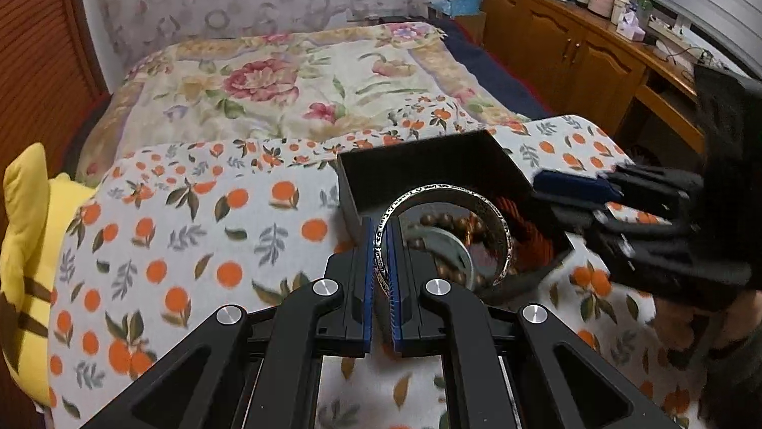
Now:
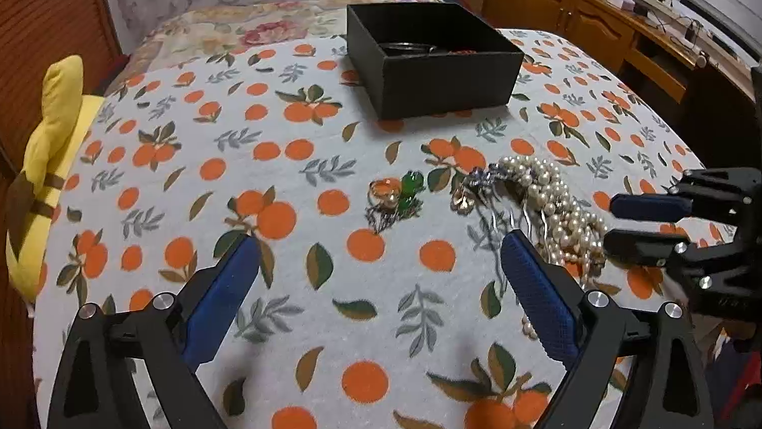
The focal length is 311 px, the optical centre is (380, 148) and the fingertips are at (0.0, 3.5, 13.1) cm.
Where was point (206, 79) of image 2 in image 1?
[167, 239]
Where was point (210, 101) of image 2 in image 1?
[175, 286]
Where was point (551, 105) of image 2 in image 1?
[584, 268]
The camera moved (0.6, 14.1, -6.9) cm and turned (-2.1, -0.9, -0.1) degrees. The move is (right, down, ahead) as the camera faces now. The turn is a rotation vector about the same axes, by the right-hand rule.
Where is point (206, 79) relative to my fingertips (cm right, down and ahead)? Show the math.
Match in image 1: (167, 239)
Lens distortion: too large to triangulate
Depth ≈ 28.4 cm
Right of the camera ≈ -18.3 cm
Down from the camera ≈ -7.3 cm
From the fingertips = (right, down, depth) - fingertips = (-18.3, -7.3, 28.4) - (0.0, 3.5, 13.1) = (-18.3, -10.8, 15.3) cm
Between the fingers? no
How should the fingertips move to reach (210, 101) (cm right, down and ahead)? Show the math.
Match in image 1: (175, 286)
Lens distortion: too large to triangulate
Depth ≈ 25.6 cm
Right of the camera ≈ -15.8 cm
Down from the camera ≈ -4.4 cm
From the fingertips = (right, down, depth) - fingertips = (-15.8, -4.4, 25.6) - (0.0, 3.5, 13.1) = (-15.8, -7.9, 12.5) cm
Between the fingers? no
